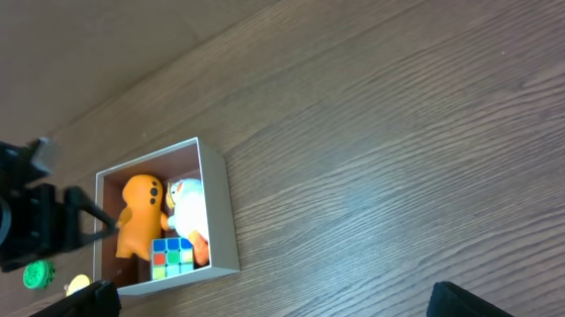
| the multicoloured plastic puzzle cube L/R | Left |
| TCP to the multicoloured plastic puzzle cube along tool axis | 0.307m |
